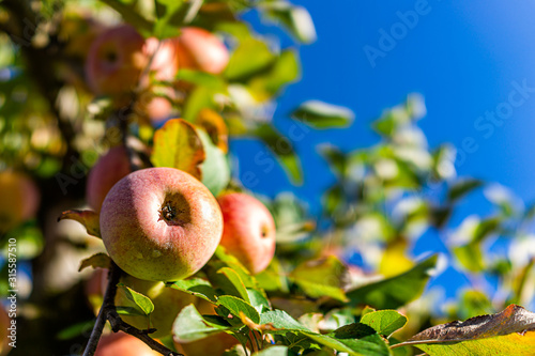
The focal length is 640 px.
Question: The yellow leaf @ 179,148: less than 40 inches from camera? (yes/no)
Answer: yes

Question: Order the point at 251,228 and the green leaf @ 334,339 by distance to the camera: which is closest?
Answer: the green leaf @ 334,339

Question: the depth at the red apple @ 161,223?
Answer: approx. 15.3 inches

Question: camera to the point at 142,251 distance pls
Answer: approx. 15.0 inches

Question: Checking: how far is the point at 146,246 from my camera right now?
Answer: approx. 15.0 inches

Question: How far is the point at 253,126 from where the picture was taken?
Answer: approx. 25.8 inches

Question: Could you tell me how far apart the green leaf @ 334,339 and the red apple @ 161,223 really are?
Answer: approx. 4.9 inches

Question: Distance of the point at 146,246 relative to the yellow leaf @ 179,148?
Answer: approx. 3.7 inches

